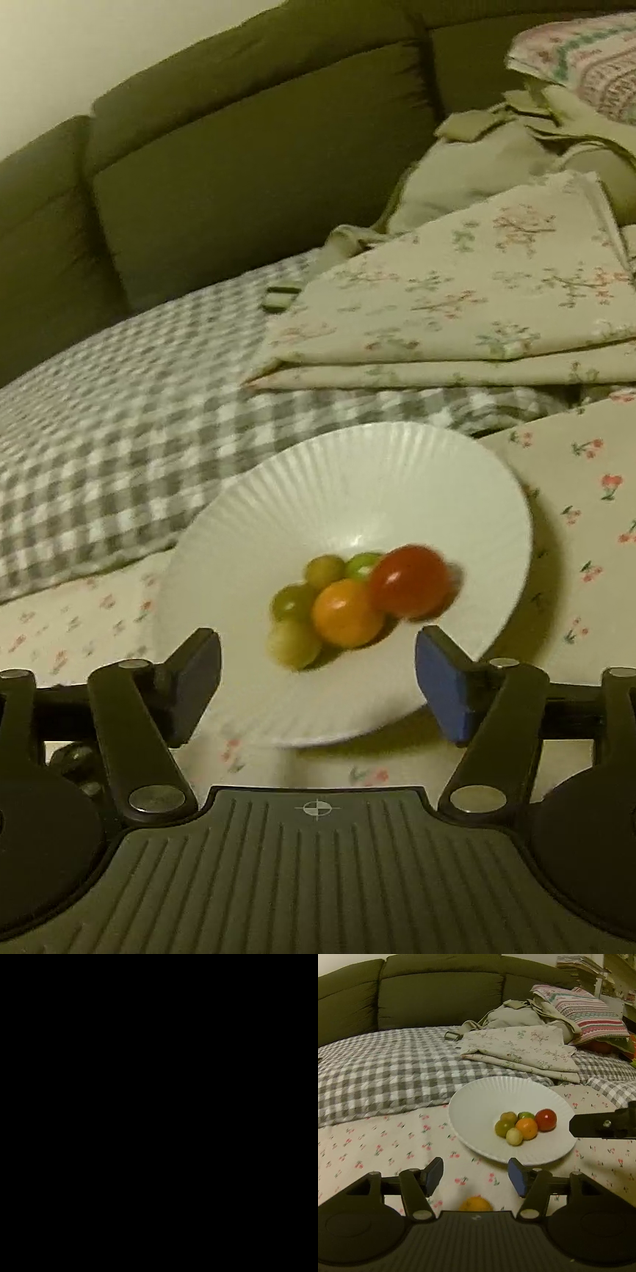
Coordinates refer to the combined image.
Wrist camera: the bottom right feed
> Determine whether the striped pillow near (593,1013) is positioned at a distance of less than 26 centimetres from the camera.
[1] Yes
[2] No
2
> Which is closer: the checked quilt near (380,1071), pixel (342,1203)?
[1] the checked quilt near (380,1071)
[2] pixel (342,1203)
2
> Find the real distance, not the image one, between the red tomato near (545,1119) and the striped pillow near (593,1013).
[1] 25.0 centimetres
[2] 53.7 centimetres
2
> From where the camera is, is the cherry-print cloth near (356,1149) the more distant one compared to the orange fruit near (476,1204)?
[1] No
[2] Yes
2
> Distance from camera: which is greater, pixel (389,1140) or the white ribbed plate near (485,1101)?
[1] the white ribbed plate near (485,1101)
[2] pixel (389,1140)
1
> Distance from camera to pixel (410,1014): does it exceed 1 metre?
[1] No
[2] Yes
1
